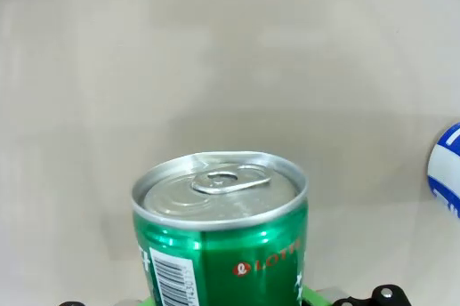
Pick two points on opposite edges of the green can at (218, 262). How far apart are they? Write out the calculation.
Actual size ≈ 4.5 cm
Edge pixels: (143, 263), (302, 262)
Size in pixels = √((302 - 143)² + (263 - 262)²) = 159 px
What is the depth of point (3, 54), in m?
0.123
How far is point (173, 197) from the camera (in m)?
0.088
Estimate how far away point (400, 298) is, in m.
0.097
